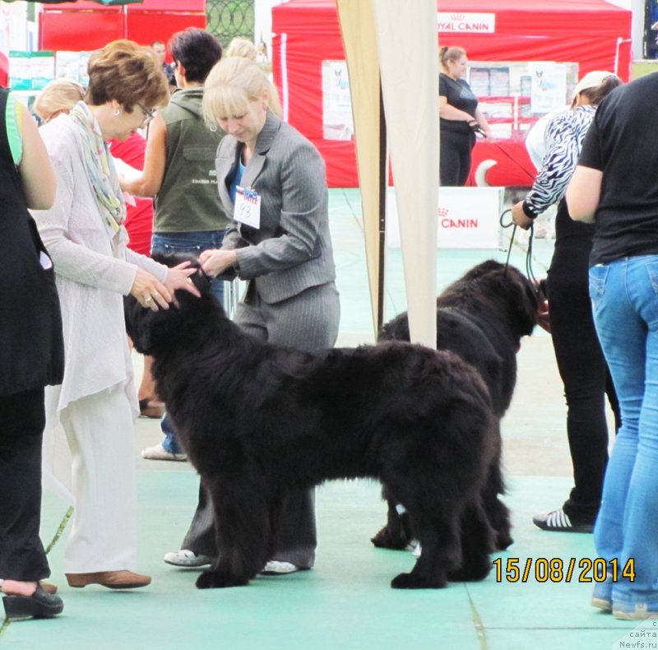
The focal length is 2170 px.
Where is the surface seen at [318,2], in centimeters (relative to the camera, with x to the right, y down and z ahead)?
(-16, -517, 3481)

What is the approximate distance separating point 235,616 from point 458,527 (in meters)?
0.98

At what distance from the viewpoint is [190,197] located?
472 inches

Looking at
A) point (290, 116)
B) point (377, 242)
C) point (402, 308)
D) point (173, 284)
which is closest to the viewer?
point (173, 284)

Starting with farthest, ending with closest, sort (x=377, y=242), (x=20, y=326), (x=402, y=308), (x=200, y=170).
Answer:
(x=402, y=308), (x=200, y=170), (x=377, y=242), (x=20, y=326)

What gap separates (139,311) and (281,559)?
118 centimetres

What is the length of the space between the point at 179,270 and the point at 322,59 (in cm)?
2803

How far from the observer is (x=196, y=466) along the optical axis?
7929 mm

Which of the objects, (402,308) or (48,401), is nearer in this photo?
(48,401)

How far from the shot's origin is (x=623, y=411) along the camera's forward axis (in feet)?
22.6

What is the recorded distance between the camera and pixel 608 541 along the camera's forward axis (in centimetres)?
702

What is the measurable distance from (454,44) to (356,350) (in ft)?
91.7

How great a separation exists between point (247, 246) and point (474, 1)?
91.3 feet

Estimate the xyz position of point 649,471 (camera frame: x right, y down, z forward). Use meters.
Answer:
(0.97, 0.45, 6.60)

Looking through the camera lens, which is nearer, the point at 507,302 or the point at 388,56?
the point at 388,56

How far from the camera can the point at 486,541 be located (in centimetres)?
821

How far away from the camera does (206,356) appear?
786 cm

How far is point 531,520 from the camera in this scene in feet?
32.0

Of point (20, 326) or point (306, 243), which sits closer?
point (20, 326)

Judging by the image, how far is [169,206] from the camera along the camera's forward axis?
12038mm

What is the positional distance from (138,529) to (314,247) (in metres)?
1.89

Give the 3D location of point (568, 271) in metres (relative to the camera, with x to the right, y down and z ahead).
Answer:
(0.97, -0.22, 8.80)

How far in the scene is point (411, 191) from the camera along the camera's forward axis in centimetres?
784
